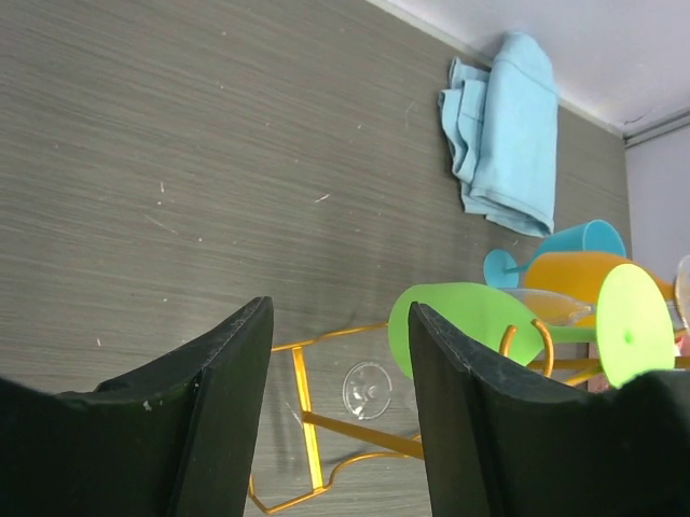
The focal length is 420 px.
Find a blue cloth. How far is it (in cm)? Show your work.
Location: (499, 115)
Opposite edges: (495, 222), (499, 52)
Size in the image = sqrt((499 - 495)^2 + (222 - 52)^2) = 170 px
Actual size: about 27.2 cm
Depth = focal length * actual size / size in the image = 420 * 27.2 / 170 = 67.2 cm
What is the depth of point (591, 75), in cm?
78.2
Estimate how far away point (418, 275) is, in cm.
58.2
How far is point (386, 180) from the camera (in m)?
0.585
